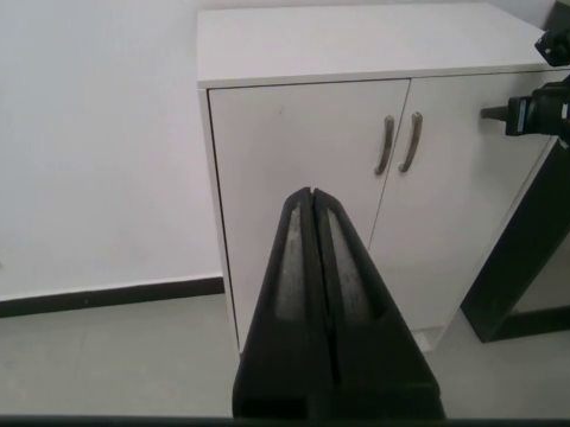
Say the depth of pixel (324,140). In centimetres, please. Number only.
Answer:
50.1
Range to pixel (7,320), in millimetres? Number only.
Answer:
1044
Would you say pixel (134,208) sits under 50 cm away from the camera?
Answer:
No
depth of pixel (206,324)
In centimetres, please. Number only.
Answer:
105.7
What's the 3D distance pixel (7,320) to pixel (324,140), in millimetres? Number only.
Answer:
1047
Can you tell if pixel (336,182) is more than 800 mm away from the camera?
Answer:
No
